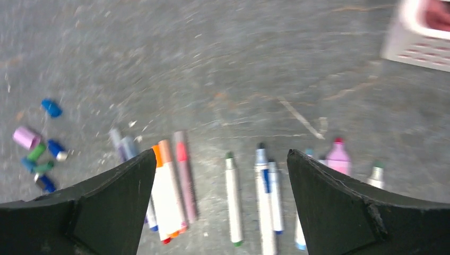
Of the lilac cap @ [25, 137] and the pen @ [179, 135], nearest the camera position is the pen.
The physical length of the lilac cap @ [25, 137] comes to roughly 1.7 inches.
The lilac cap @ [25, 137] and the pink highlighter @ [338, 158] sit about 18.1 inches from each other.
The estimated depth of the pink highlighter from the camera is 9.7 inches.
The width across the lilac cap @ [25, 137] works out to 1.1 inches.
